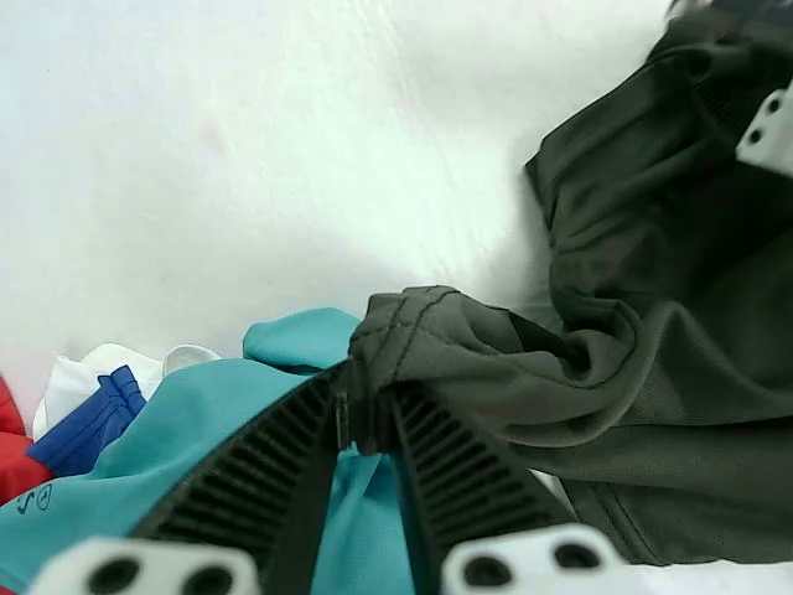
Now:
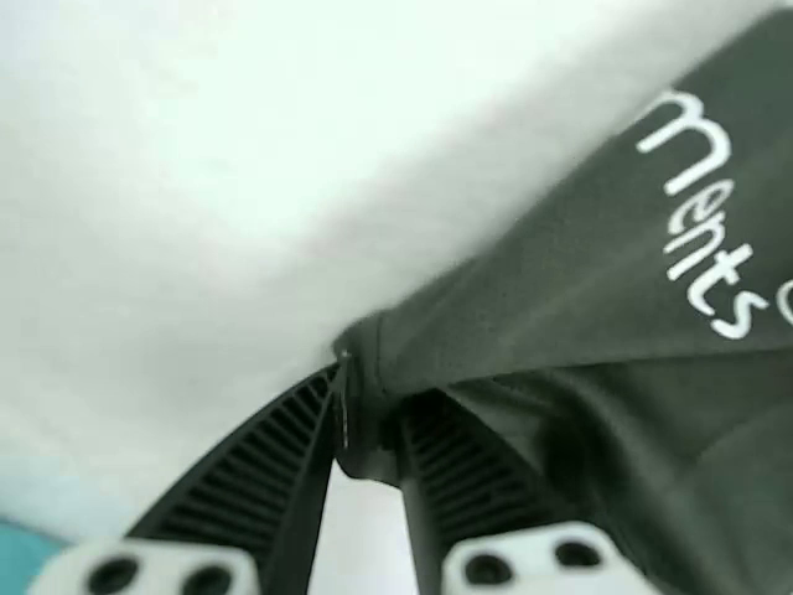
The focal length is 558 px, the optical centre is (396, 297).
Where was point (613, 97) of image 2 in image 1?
out of view
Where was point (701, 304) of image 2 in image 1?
out of view
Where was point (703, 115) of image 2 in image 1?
out of view
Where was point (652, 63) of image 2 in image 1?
out of view
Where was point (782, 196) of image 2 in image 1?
out of view
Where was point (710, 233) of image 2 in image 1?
out of view
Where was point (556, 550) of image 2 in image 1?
on the gripper
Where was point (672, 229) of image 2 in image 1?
out of view
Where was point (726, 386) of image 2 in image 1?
out of view
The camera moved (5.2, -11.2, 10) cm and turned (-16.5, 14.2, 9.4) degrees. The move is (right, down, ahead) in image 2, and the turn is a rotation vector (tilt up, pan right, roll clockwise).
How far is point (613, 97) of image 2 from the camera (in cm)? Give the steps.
Match in image 1: out of view, so can't triangulate
Depth by eye ≈ 12.4 cm
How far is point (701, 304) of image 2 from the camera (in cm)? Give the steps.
Match in image 1: out of view, so can't triangulate
Depth by eye ≈ 13.3 cm
